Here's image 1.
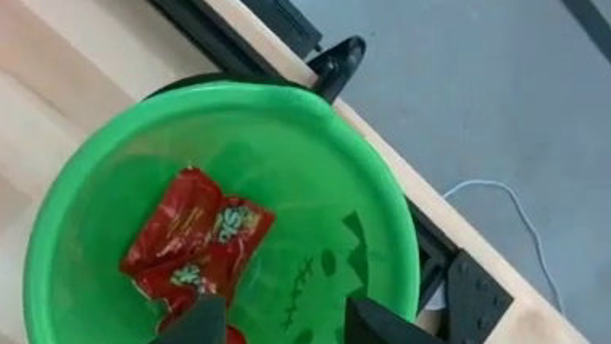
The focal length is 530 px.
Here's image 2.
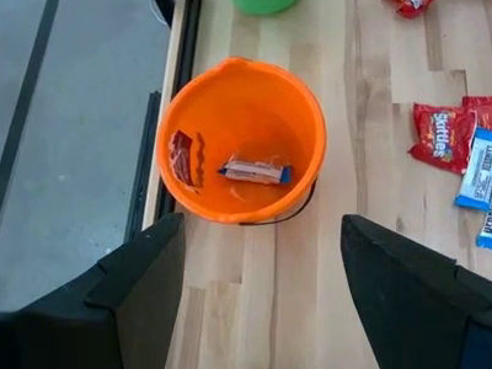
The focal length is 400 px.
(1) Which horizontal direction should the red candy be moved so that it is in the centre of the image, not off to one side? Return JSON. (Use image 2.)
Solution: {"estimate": "left"}
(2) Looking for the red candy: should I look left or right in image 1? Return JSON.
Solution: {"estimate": "left"}
